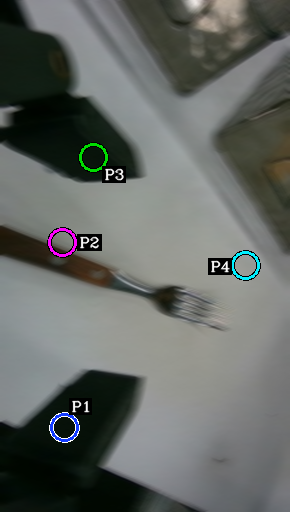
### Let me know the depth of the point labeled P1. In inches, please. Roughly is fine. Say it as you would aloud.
three inches

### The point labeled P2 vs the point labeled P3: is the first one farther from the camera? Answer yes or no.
yes

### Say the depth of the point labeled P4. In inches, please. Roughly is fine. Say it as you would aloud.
ten inches

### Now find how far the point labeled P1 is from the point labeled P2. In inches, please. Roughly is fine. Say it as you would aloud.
four inches

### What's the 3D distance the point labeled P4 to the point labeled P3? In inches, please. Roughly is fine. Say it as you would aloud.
eight inches

